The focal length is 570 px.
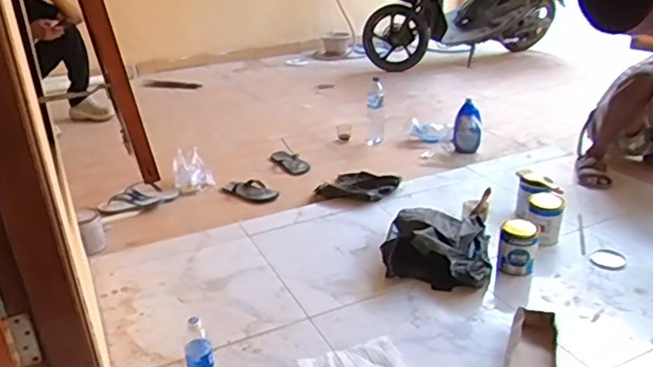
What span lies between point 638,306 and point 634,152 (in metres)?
1.177

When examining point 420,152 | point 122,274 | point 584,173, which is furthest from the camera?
point 420,152

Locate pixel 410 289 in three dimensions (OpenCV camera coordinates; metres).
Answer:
(0.236, 0.296, 1.582)

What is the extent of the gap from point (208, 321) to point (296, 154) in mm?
1216

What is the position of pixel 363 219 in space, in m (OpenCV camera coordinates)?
(0.130, 0.127, 1.978)

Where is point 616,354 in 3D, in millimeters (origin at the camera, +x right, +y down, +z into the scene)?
(708, 416, 1381)

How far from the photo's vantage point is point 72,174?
252.0 cm

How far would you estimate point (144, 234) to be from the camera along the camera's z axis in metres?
1.959

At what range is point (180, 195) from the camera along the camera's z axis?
88.28 inches

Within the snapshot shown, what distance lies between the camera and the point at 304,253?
1764 millimetres

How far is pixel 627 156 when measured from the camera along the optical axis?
245.0 cm

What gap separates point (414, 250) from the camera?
160.1 cm

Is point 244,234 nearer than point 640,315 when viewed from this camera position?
No

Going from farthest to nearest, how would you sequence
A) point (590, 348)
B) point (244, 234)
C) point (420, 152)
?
point (420, 152), point (244, 234), point (590, 348)

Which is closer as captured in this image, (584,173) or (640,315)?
(640,315)

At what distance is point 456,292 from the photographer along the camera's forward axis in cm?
158.1

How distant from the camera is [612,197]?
2096mm

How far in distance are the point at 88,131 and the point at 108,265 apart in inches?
47.54

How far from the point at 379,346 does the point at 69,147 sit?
191.7cm

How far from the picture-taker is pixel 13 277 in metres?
0.850

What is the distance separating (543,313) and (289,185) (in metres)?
1.178

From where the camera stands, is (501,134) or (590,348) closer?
(590,348)

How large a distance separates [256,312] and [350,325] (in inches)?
10.31
